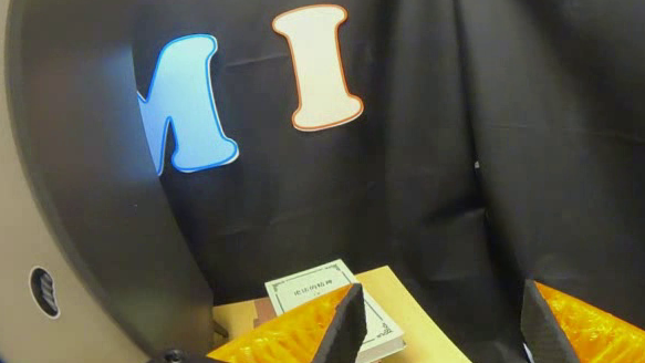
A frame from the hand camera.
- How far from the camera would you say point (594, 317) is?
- Around 0.089 m.
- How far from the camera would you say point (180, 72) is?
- Around 0.648 m.
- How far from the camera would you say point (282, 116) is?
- Around 0.743 m.
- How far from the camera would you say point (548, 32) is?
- Around 0.495 m.
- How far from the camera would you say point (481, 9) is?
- Around 0.592 m.
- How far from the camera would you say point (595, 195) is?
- Around 0.509 m.
